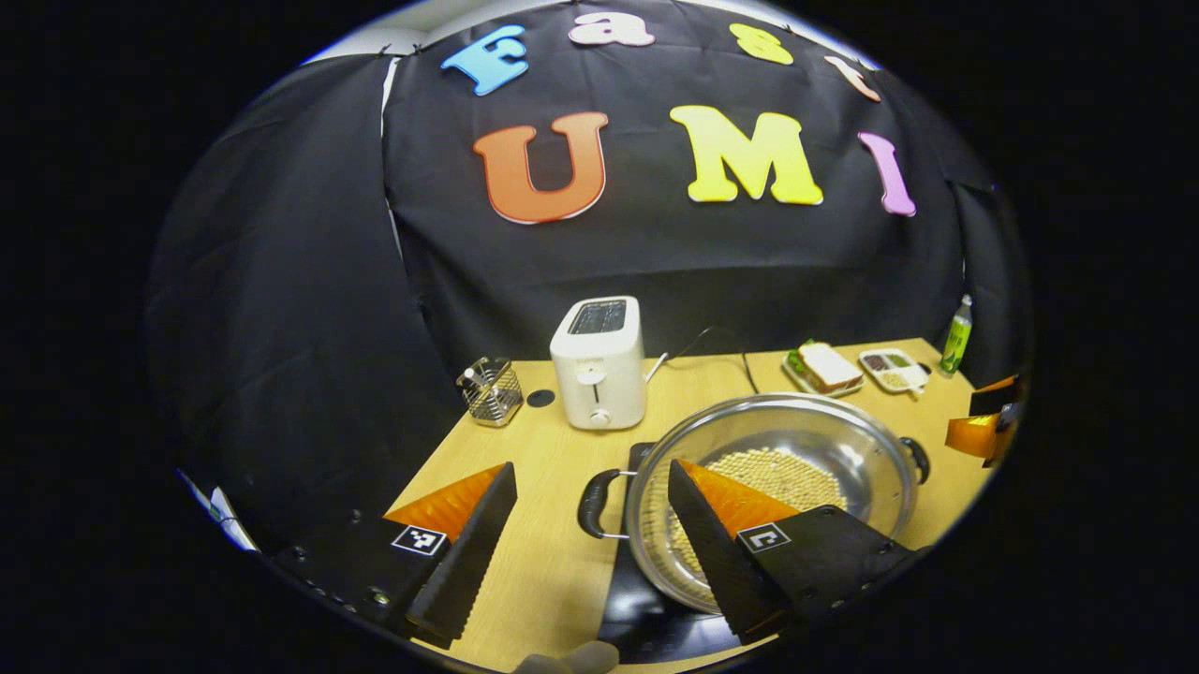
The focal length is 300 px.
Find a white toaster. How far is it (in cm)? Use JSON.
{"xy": [600, 360], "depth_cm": 37.7}
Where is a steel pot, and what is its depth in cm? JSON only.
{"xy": [823, 440], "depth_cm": 24.3}
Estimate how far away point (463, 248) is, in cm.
61.8
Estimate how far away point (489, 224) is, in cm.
59.0
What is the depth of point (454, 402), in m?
0.776
